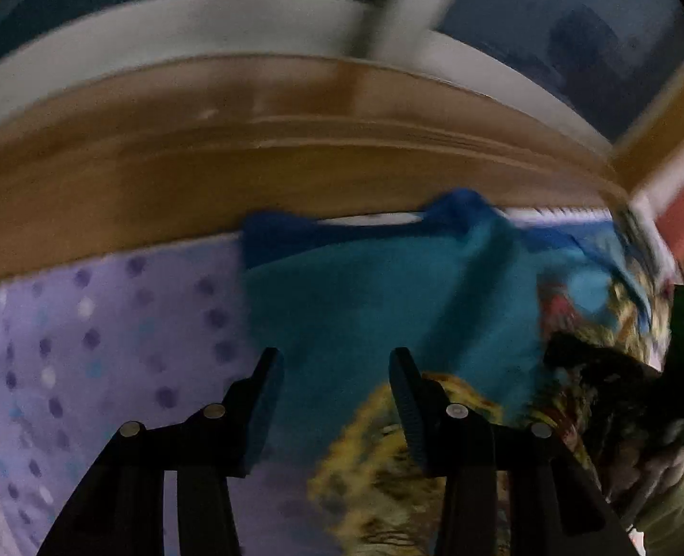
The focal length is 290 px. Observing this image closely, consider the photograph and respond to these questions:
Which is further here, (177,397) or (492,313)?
(492,313)

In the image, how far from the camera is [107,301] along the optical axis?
0.447ft

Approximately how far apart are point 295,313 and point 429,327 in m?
0.091

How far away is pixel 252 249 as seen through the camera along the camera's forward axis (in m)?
0.180

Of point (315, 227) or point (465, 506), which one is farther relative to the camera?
point (315, 227)

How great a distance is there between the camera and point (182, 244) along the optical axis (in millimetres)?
173

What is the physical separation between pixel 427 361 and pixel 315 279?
0.091m

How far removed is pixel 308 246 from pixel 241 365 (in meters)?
0.086

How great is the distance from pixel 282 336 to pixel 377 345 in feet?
0.192

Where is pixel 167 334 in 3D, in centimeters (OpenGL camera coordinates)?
(-10.0, -3.3, -14.5)

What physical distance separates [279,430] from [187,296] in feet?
0.309

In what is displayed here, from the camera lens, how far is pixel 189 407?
13.6 cm

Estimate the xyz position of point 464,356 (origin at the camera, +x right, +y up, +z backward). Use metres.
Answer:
(0.086, -0.055, -0.188)

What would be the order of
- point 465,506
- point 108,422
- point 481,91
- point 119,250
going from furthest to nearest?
point 481,91 > point 119,250 > point 108,422 > point 465,506

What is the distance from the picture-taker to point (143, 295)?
14.7 centimetres

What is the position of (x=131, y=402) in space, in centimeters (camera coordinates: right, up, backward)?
(-11.9, -7.0, -12.3)

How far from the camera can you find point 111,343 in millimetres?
130

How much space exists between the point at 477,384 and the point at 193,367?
18.4cm

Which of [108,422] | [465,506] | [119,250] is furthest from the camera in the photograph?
[119,250]

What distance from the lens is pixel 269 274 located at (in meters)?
0.177

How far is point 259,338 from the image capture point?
0.528ft

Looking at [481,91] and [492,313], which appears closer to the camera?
[492,313]

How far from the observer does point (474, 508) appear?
0.139 ft
